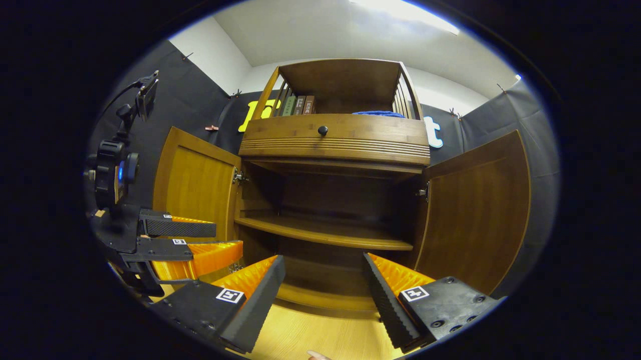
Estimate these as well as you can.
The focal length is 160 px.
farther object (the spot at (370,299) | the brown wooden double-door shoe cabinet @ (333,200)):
brown wooden double-door shoe cabinet @ (333,200)
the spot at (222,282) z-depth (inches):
3.1
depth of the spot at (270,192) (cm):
65.8
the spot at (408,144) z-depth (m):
0.351
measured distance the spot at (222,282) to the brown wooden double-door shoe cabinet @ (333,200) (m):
0.670
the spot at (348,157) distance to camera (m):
0.377
